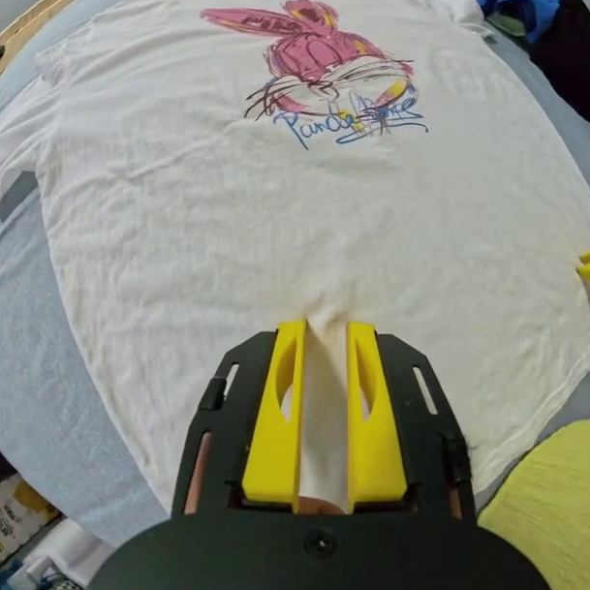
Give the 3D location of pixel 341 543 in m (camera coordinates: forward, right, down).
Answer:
(0.039, 0.008, 0.049)

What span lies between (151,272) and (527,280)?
31.3cm

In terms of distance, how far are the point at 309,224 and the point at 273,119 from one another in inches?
3.84

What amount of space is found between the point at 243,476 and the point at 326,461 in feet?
0.426

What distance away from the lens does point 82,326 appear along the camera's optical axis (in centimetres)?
16.8

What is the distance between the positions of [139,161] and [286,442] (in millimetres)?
227

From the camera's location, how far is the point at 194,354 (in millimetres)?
170

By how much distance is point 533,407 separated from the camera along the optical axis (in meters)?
0.178

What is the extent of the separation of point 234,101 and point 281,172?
0.086 meters

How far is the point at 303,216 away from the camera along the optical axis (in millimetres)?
188

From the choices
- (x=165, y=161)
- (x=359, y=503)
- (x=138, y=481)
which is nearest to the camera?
(x=359, y=503)

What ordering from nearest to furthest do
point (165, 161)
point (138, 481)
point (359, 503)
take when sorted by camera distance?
point (359, 503) → point (138, 481) → point (165, 161)

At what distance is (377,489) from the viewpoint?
54 millimetres

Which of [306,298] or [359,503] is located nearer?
[359,503]

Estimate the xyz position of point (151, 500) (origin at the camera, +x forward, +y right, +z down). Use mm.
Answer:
(152, -114, 148)

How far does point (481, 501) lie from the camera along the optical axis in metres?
0.164

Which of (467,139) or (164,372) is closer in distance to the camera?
(164,372)

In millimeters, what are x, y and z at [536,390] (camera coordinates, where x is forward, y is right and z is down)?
(180, 226, 84)

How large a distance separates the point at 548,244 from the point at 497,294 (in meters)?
0.107

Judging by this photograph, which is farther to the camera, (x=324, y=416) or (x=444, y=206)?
(x=444, y=206)

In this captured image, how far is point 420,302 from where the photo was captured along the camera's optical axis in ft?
0.604

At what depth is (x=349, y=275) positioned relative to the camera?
18.4 centimetres

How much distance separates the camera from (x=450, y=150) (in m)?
0.207
